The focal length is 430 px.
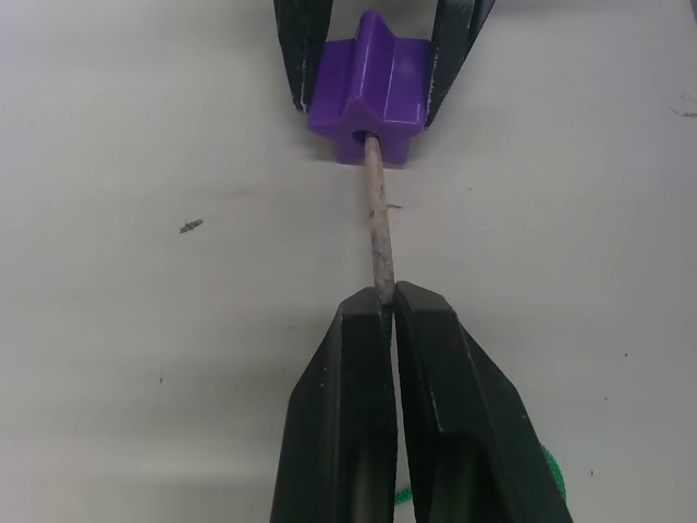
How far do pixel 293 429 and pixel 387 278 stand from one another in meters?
0.046

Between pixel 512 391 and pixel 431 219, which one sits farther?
pixel 431 219

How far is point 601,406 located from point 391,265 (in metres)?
0.064

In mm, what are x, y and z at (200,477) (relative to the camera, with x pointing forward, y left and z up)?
(110, 38, -57)

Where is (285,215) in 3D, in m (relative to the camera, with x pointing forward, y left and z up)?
(0.132, 0.019, 0.014)

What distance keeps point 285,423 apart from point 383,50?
0.101m

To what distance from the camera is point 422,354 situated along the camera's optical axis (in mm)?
68

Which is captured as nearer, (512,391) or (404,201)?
(512,391)

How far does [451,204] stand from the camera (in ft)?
0.423

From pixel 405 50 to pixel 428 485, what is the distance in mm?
110

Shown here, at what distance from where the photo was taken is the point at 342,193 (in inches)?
5.22

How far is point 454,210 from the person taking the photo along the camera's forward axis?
0.420 ft

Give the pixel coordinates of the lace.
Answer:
(377, 219)

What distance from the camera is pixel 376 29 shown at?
0.119 metres

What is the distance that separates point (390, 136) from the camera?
122 mm

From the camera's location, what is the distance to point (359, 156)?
0.132 metres

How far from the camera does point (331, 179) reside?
13.5 cm
